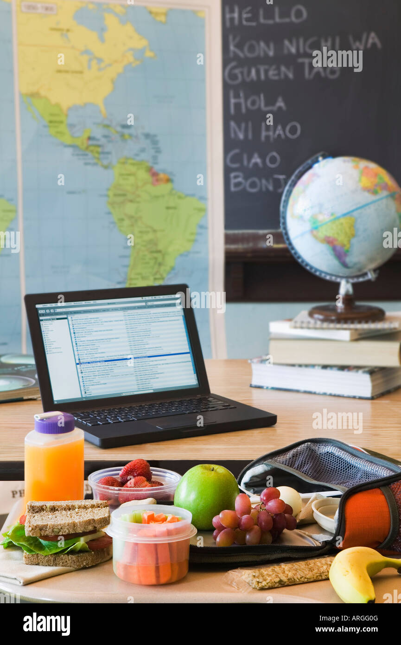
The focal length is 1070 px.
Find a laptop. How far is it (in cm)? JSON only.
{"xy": [129, 365], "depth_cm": 184.4}
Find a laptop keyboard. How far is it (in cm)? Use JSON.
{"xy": [150, 411], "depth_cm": 177.6}
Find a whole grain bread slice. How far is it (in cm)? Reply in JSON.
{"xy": [70, 558], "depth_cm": 119.3}
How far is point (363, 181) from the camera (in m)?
2.11
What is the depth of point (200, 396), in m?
1.89
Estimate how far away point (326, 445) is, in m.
1.45
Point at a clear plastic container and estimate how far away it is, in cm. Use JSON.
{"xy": [133, 493], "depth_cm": 133.2}
